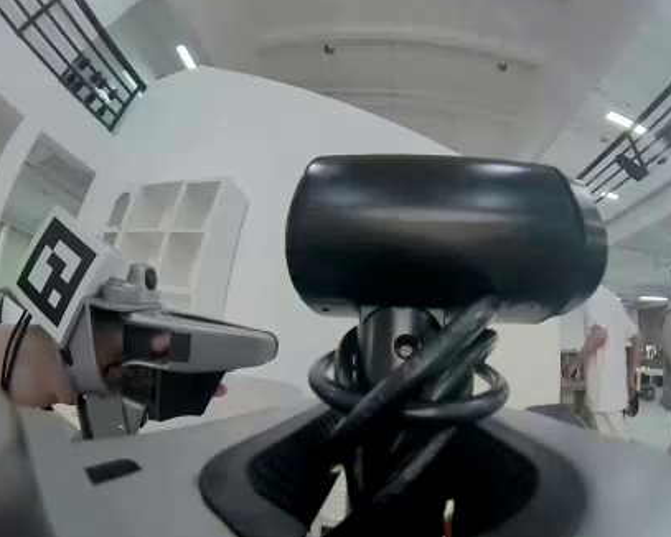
Point x=500, y=267 appears at a camera distance of 0.08 m.
Point x=536, y=86 appears at a camera distance of 2.87 m.
Point x=287, y=289 appears at a camera distance of 1.37 m.
Point x=238, y=437 appears at a camera distance of 0.07 m.
